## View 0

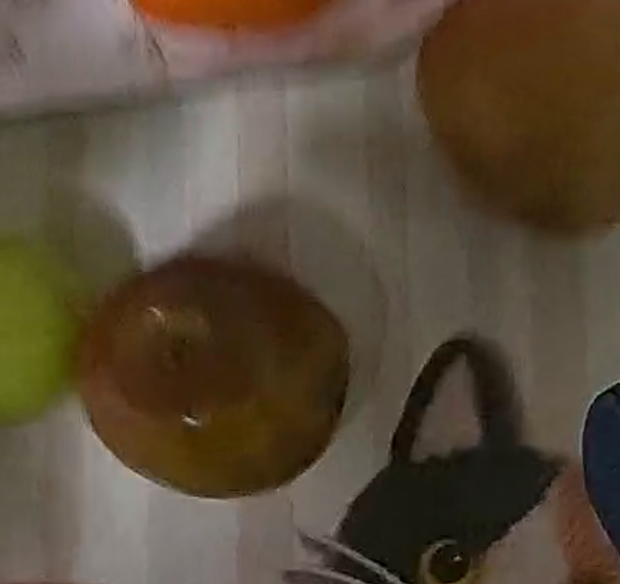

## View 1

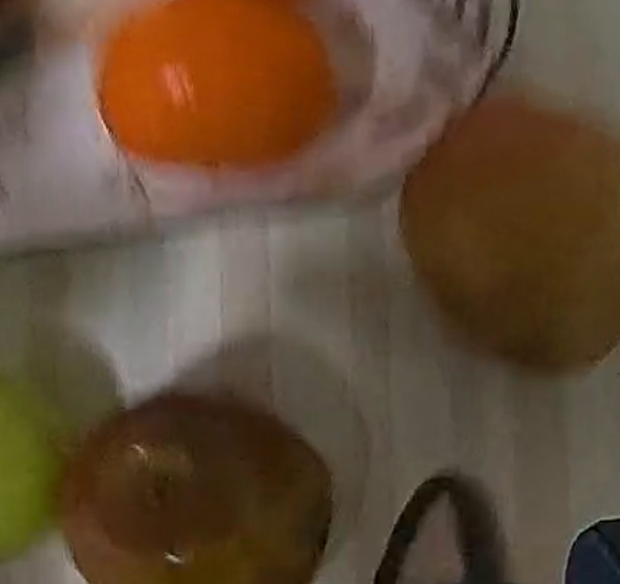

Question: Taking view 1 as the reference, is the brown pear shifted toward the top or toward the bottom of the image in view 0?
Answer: toward the top

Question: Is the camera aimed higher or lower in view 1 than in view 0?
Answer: higher

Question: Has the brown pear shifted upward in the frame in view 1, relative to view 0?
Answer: no

